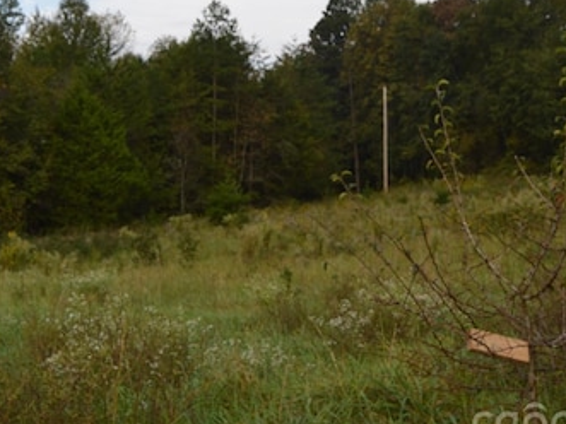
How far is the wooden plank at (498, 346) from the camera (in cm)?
280.7
